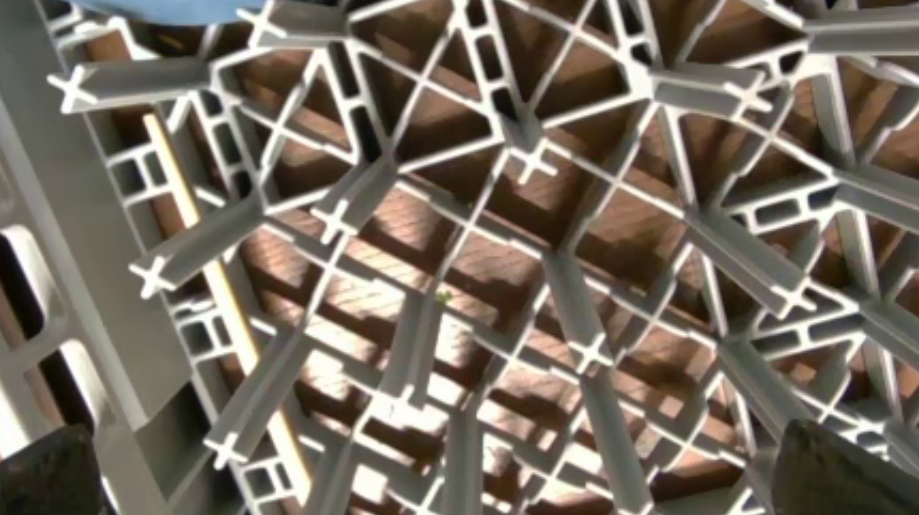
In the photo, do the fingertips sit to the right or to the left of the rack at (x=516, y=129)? left
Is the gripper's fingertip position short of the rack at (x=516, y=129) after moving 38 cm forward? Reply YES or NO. NO
